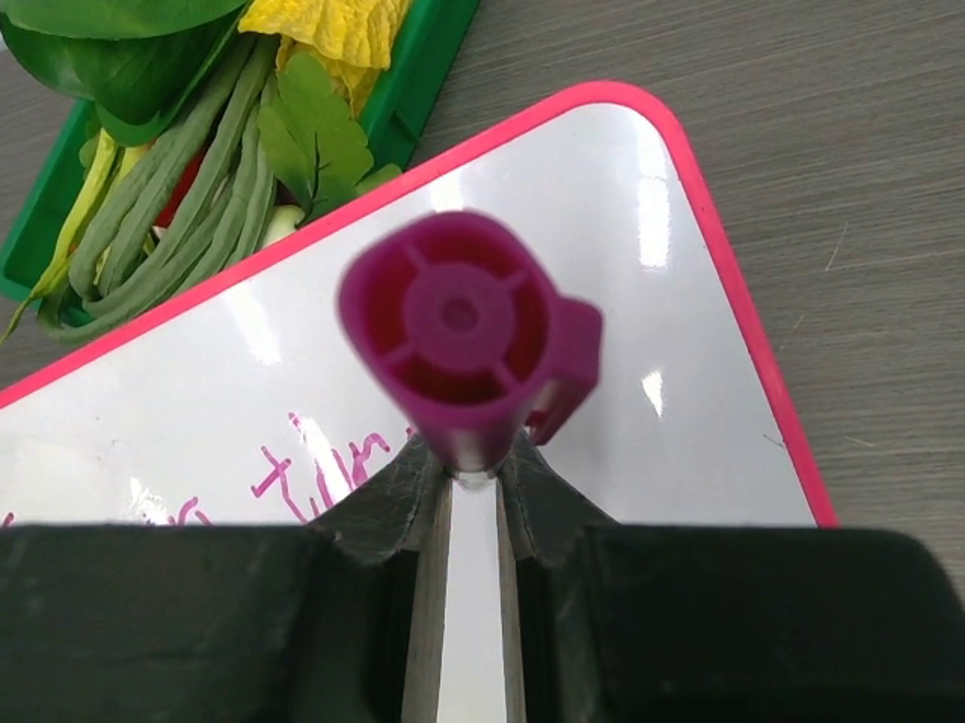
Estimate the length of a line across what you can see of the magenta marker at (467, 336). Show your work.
True span ~ 2.3 cm
Edge pixels: (391, 397), (547, 273)
Apparent span = sqrt((547 - 391)**2 + (397 - 273)**2) = 199 px
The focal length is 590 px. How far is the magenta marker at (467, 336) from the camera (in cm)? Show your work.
Depth = focal length * true span / apparent span = 590 * 2.3 / 199 = 6.8 cm
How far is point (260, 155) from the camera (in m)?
0.310
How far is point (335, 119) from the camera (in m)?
0.258
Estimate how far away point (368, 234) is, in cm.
18.2
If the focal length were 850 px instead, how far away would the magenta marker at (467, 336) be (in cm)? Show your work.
Depth = focal length * true span / apparent span = 850 * 2.3 / 199 = 9.8 cm
